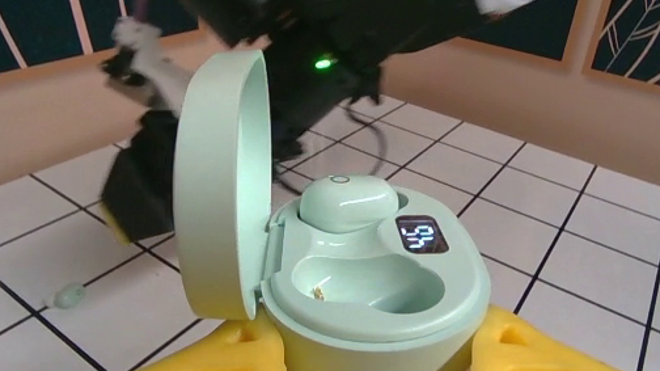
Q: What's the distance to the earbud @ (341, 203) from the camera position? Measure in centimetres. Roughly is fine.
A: 10 centimetres
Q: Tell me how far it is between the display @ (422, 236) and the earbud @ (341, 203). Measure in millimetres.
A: 17 millimetres
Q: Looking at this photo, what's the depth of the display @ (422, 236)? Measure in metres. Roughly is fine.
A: 0.10 metres
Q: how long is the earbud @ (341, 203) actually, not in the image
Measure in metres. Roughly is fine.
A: 0.02 metres
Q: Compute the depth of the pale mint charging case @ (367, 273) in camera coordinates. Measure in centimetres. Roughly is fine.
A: 9 centimetres
